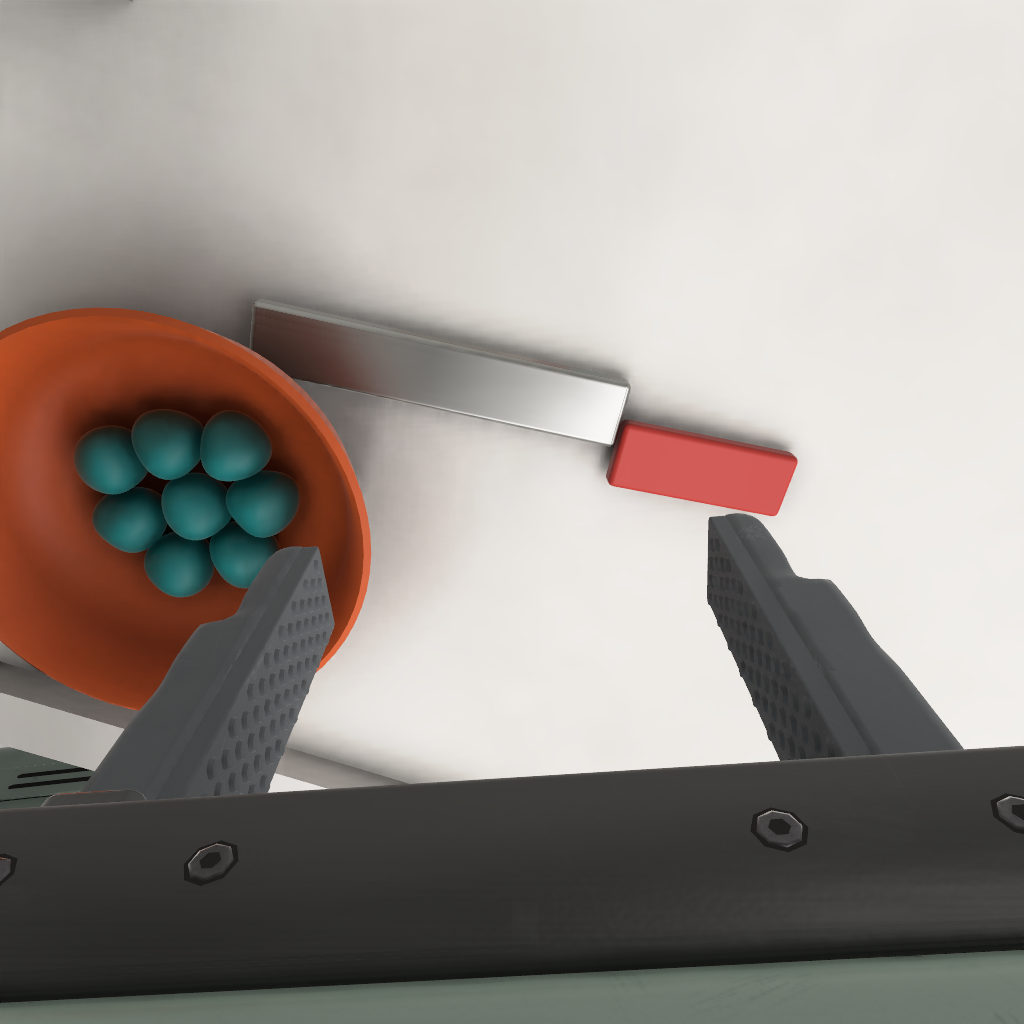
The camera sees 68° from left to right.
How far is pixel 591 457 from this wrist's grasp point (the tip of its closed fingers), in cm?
10.4

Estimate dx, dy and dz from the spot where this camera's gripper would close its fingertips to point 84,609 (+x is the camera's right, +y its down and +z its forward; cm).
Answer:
(-14.5, 2.0, 9.5)

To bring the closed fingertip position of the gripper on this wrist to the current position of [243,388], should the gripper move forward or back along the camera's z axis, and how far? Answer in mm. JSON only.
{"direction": "forward", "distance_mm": 74}

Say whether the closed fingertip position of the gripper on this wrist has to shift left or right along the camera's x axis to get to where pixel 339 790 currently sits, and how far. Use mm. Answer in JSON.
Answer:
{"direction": "left", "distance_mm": 18}

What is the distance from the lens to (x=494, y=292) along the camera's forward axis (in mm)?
238

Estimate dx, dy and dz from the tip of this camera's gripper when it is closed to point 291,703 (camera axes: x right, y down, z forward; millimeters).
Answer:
(-40, 21, -28)

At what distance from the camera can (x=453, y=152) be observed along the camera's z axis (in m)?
0.222

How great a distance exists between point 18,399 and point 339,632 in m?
0.118

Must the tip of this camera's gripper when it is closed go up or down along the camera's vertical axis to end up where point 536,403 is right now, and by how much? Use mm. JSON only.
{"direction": "up", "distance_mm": 47}

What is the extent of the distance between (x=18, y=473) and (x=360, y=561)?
117mm

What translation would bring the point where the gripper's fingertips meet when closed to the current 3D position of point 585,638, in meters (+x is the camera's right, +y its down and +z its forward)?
(0.027, 0.035, 0.125)

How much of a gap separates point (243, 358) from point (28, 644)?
123 millimetres

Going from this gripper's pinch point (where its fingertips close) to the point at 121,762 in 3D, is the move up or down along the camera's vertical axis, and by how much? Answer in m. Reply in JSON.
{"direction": "down", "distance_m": 0.020}

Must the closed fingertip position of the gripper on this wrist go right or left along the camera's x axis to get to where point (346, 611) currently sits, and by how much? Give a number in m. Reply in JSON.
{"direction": "left", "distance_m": 0.051}

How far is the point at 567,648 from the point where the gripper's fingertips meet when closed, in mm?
134

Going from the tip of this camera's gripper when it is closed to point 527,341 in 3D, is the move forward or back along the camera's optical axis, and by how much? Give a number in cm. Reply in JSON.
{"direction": "forward", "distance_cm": 8.0}

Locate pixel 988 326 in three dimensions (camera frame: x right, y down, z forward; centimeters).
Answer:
(14.9, -5.8, 24.0)

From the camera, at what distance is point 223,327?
0.798 feet

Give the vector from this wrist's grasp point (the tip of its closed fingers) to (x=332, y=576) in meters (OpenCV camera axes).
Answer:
(-0.060, 0.009, 0.091)

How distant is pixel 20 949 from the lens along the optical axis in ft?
0.204
